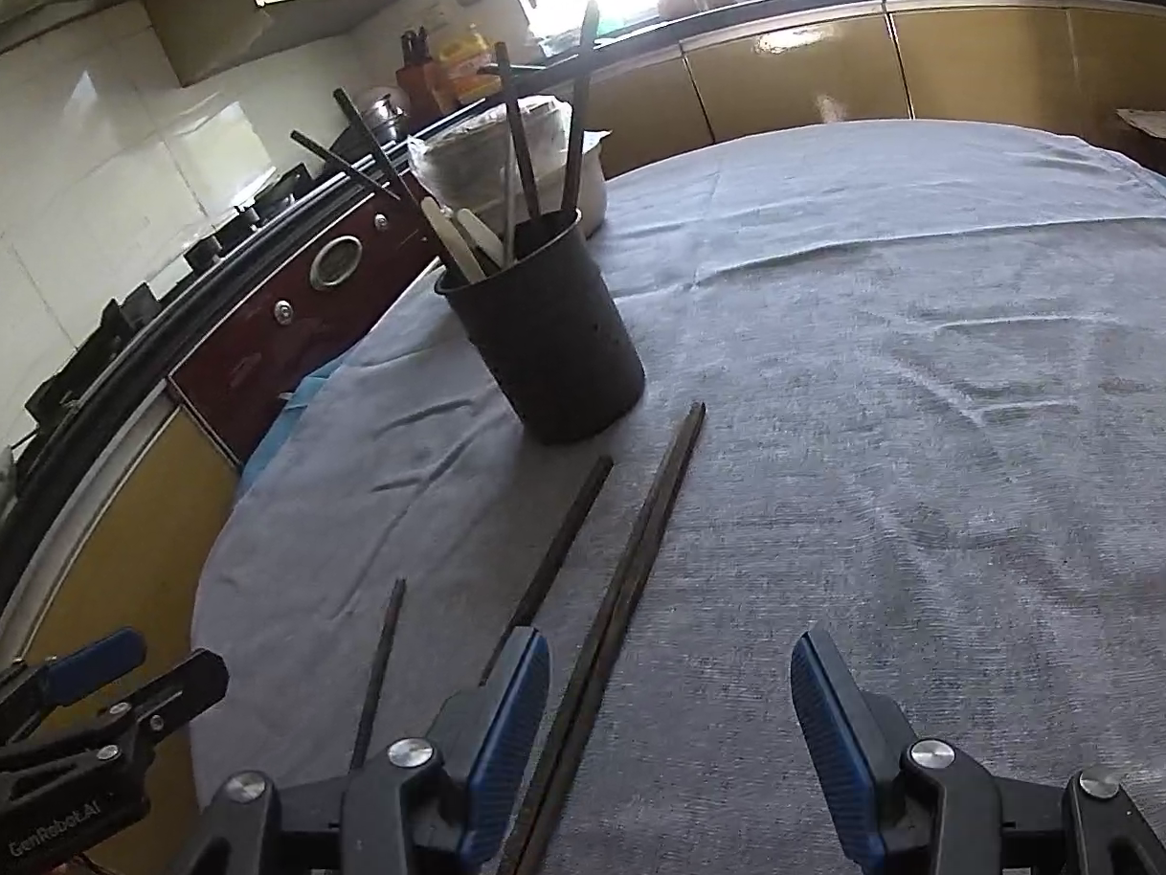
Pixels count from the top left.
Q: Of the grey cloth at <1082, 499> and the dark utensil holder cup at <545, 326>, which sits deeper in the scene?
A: The dark utensil holder cup.
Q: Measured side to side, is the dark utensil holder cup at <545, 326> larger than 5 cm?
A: Yes.
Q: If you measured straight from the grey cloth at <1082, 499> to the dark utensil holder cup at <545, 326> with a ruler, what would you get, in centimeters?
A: Roughly 24.1 cm.
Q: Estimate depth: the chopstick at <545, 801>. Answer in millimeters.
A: Roughly 177 mm.
